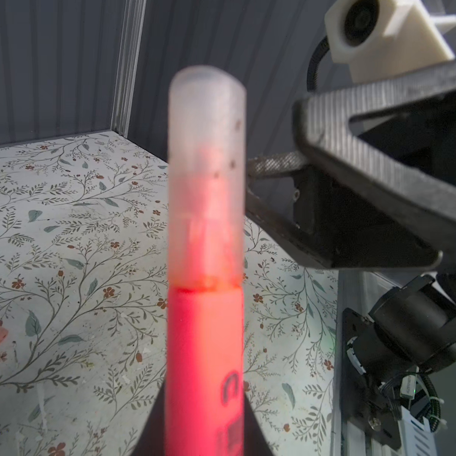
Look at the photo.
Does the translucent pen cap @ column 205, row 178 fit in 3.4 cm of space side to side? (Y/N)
Y
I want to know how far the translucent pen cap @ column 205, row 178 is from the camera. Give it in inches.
2.0 in
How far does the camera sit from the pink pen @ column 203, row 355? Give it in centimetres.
5.0 cm
